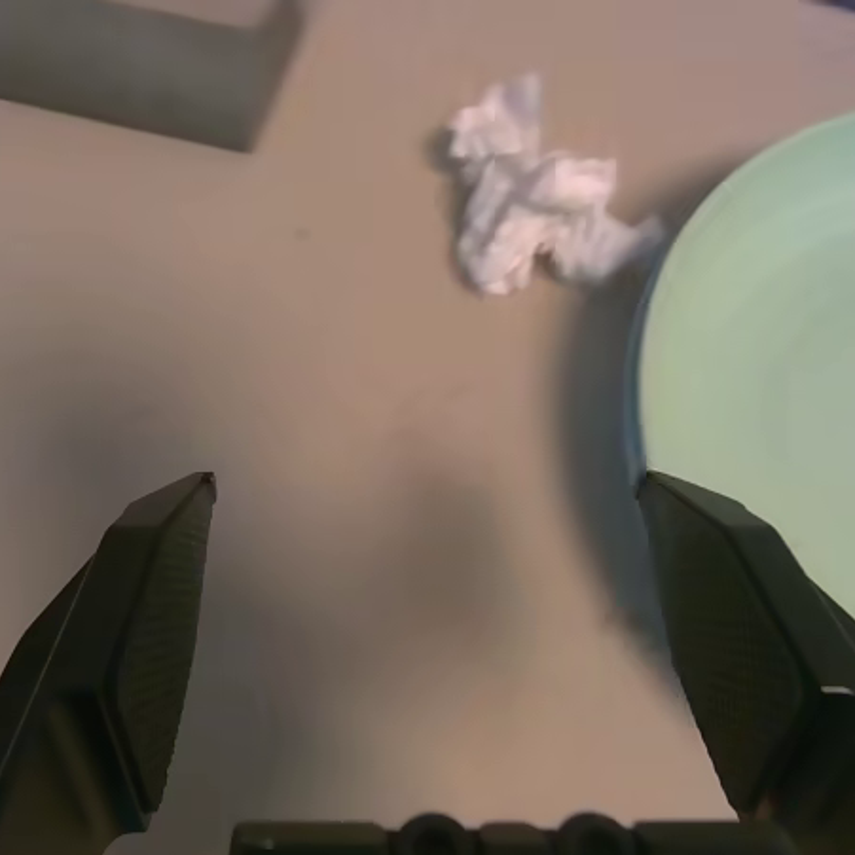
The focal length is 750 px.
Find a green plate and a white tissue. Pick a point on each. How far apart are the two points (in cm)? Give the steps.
Green plate: at (810, 378), depth ≈ 20.7 cm
White tissue: at (535, 203), depth ≈ 22.5 cm
Difference across the image ≈ 9.1 cm
Depth difference = 22.5 − 20.7 = 1.8 cm
Straight-line distance = √(difference across the image² + depth difference²) = √(9.1² + 1.8²) = 9.3 cm
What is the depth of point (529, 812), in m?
0.167
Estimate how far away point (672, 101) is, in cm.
25.2
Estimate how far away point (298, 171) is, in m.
0.240
